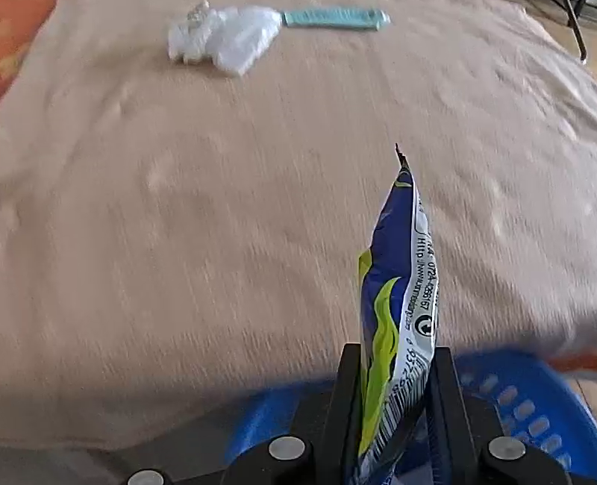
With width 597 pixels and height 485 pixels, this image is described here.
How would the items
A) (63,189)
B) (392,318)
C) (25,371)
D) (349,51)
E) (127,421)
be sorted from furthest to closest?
(349,51) > (63,189) > (127,421) > (25,371) > (392,318)

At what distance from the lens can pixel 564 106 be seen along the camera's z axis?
0.40 meters

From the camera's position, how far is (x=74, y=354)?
210 millimetres

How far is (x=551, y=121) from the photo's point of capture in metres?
0.38

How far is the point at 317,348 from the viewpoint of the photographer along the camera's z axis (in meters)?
0.23

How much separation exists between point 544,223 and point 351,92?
18.3 cm

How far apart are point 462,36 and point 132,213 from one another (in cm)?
41.0

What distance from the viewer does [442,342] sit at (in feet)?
0.77

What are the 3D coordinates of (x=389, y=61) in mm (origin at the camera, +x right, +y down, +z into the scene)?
(80, -169, 400)

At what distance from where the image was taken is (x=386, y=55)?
15.95 inches

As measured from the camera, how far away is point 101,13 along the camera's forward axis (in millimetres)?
424

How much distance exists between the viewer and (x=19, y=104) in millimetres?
321

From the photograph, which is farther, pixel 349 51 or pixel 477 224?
pixel 349 51

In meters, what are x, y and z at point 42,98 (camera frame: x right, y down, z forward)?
(-0.216, -0.114, 0.325)

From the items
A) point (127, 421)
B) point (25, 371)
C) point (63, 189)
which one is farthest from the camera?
point (63, 189)

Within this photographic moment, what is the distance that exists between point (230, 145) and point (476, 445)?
0.26 metres

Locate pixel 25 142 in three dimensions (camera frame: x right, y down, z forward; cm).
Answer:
(-20.5, -7.1, 29.1)

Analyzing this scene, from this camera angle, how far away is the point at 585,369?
408 millimetres

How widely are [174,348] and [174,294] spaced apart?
30 millimetres

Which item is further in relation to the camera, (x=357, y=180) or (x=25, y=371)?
(x=357, y=180)

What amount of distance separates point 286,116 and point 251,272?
13.6 centimetres

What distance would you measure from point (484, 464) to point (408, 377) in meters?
0.03
